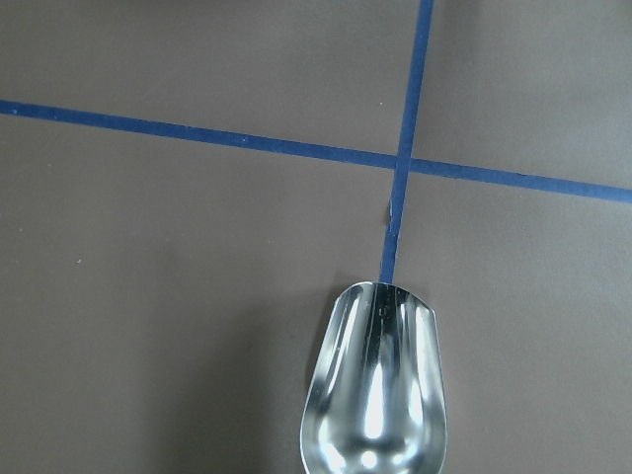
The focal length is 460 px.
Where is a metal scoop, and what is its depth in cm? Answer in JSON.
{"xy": [373, 415], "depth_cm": 30.9}
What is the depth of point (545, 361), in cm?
33.6
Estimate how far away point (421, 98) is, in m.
0.335
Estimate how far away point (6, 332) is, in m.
0.334
